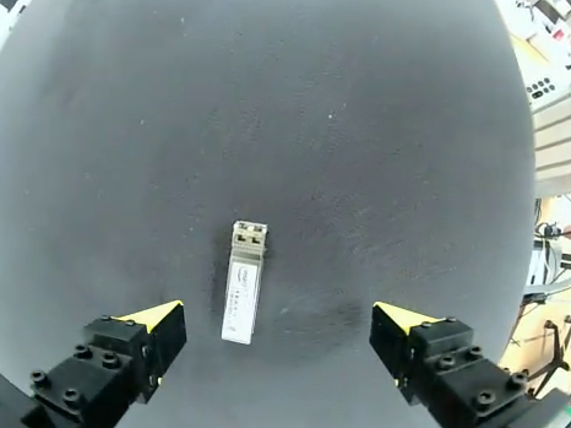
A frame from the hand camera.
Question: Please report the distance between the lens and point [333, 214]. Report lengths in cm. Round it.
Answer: It's about 12 cm away.

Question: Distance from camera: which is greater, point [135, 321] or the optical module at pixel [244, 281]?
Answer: The optical module at pixel [244, 281] is further away.

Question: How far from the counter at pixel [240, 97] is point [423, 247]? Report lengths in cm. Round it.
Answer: 12 cm

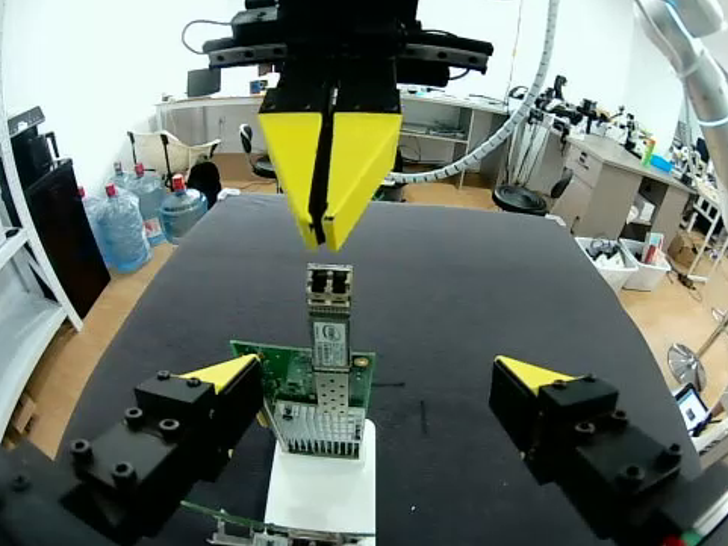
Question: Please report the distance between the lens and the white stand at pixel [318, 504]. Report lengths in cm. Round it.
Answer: It's about 19 cm away.

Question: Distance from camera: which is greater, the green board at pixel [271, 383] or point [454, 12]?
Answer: Point [454, 12] is further away.

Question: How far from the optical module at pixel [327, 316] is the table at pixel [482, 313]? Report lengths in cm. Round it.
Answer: 29 cm

